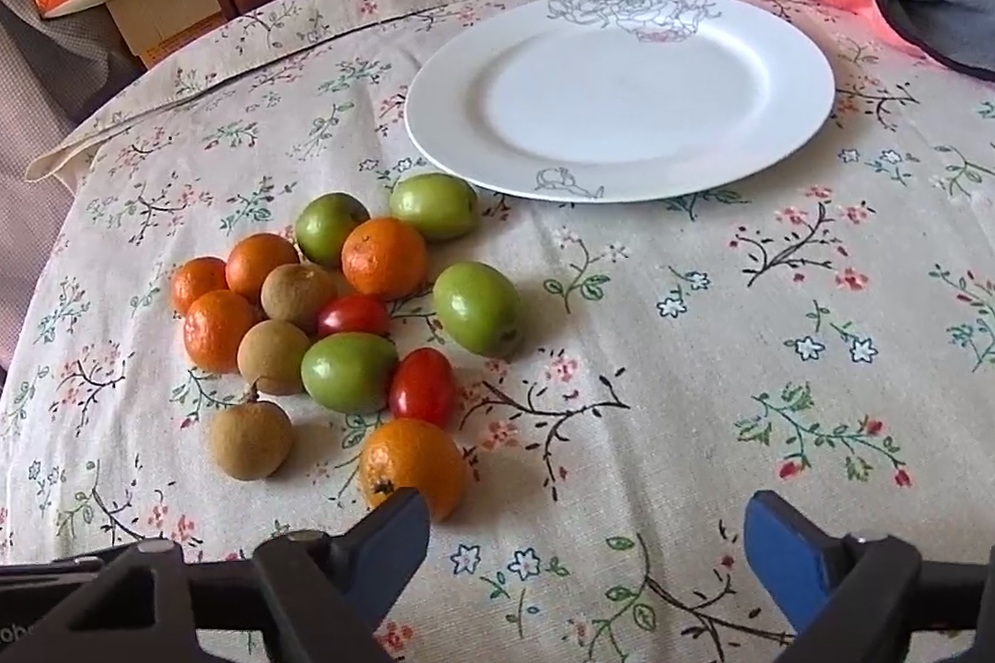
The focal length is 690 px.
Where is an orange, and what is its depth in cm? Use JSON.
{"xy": [386, 259], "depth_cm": 24.2}
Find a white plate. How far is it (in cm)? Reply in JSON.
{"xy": [601, 92], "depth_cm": 31.8}
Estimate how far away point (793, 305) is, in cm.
22.9
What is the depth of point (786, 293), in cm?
23.2
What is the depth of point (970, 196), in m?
0.248
